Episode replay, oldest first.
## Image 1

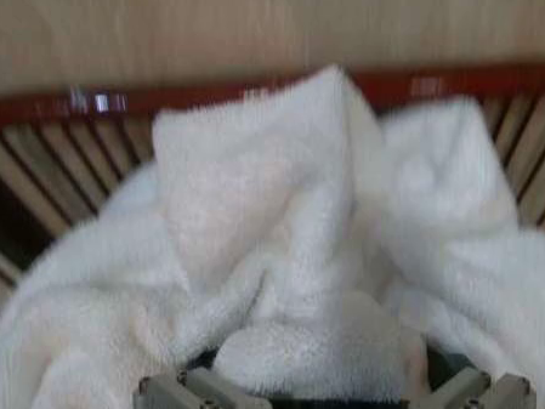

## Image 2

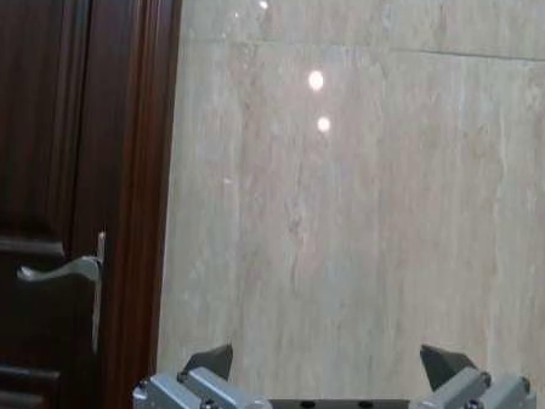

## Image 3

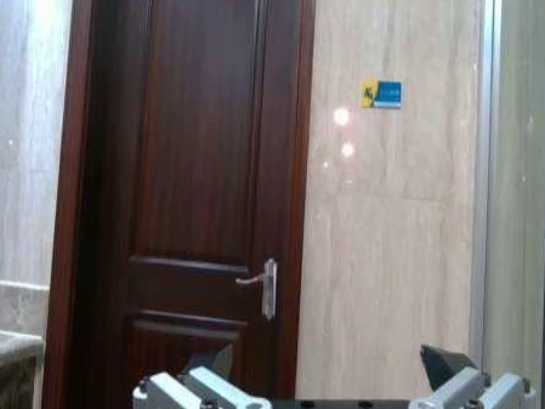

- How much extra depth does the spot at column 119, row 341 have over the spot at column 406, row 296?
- about 25.3 cm
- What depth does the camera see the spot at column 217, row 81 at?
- about 138.2 cm
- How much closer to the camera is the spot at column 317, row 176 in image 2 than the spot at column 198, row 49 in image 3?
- 97.5 cm
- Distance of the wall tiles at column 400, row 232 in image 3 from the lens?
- about 112.1 cm
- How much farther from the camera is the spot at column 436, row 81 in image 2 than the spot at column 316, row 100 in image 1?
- 21.3 cm
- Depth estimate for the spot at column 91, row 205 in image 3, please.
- about 137.2 cm
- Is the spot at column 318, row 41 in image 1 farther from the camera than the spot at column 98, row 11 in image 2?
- no
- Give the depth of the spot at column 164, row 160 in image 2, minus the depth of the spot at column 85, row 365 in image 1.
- 24.7 cm
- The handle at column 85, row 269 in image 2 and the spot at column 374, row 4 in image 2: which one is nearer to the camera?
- the spot at column 374, row 4 in image 2
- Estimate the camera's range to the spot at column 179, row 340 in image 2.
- about 44.2 cm
